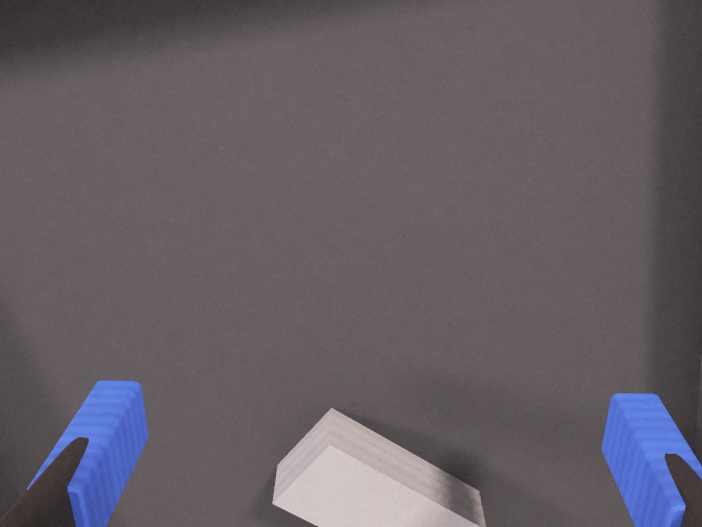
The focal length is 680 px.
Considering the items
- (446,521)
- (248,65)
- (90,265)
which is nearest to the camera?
(248,65)

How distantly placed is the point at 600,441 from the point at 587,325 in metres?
0.04

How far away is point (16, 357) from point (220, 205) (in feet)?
0.23

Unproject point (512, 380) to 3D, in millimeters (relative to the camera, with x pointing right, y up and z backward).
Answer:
(41, -30, -176)

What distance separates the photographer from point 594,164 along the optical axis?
0.15m

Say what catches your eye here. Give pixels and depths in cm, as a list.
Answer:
- block [369, 482]: 17.5 cm

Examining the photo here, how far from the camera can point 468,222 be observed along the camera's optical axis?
0.15 metres

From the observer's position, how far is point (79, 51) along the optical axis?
0.14 m

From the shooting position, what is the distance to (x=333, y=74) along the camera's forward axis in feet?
0.45

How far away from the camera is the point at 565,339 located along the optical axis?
0.17 m

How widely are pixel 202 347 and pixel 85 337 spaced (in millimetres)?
29

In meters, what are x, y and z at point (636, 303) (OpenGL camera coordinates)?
(0.068, -0.009, -0.164)

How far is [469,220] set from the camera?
0.503ft

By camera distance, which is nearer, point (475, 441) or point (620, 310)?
point (620, 310)

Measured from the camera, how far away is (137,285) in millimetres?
162

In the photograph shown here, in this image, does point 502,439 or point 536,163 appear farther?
point 502,439

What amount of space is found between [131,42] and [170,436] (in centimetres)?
10.4

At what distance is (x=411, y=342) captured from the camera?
0.17 metres
